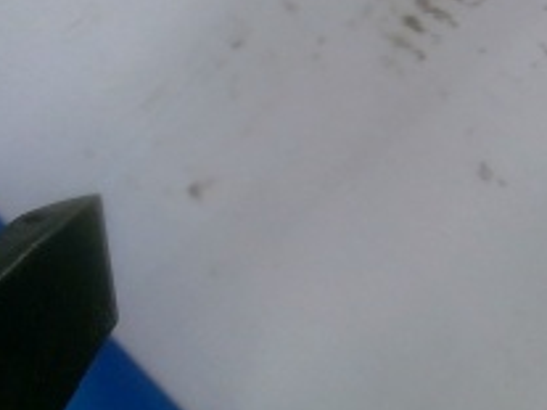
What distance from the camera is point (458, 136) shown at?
27.4 cm

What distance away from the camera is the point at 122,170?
0.298m

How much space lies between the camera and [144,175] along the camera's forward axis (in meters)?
0.296

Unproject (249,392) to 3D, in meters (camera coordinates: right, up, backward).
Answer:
(-0.012, -0.097, -0.298)

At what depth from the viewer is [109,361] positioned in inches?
11.31

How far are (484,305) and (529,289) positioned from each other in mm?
23

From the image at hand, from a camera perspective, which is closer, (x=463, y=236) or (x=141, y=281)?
(x=463, y=236)

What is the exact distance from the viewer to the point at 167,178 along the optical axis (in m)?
0.295

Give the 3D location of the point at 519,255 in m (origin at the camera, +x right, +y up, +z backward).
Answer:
(0.121, -0.025, -0.274)

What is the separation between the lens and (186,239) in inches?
11.65

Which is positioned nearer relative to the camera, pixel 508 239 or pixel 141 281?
pixel 508 239

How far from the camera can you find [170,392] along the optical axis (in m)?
0.304

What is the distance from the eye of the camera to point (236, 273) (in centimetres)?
29.4

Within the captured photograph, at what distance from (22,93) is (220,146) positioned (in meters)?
0.106

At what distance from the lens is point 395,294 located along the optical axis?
284mm

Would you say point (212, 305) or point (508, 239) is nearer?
point (508, 239)

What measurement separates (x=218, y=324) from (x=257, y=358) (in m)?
0.027

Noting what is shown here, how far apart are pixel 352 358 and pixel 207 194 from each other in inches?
4.36

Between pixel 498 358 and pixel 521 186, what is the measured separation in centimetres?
8.7

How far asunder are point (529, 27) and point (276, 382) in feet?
0.707

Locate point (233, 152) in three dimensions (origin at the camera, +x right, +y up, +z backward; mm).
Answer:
(-19, 26, -289)
